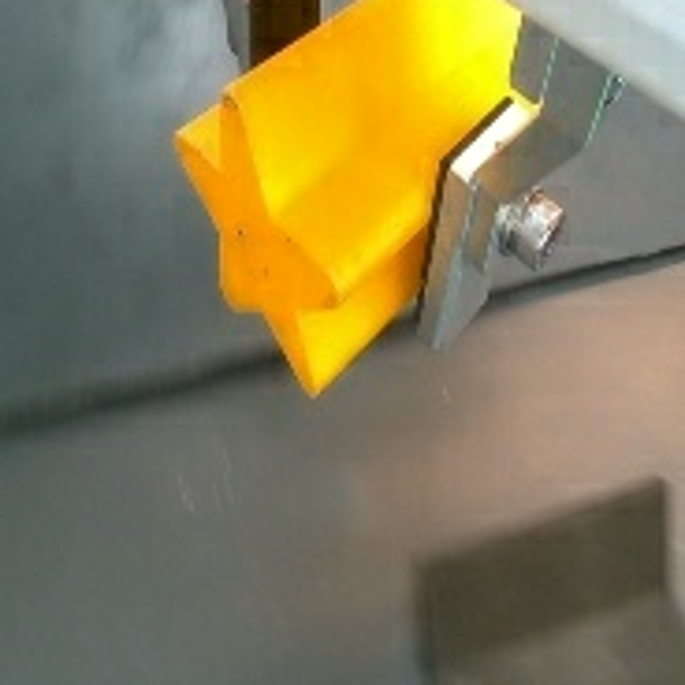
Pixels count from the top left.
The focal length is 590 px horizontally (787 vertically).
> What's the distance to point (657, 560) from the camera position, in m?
~0.272 m
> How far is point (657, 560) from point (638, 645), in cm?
~3.1 cm
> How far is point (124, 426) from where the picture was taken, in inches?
~12.2 in
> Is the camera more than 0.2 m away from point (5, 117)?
Yep
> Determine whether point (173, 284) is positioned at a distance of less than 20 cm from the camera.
Nope
